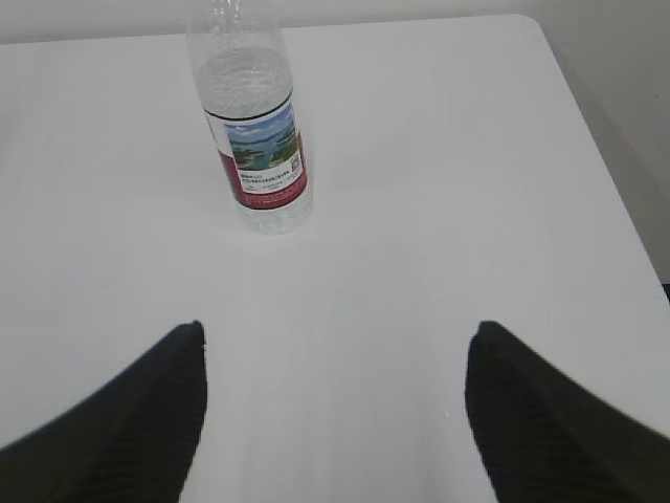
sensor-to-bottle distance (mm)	335
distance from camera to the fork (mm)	No fork visible
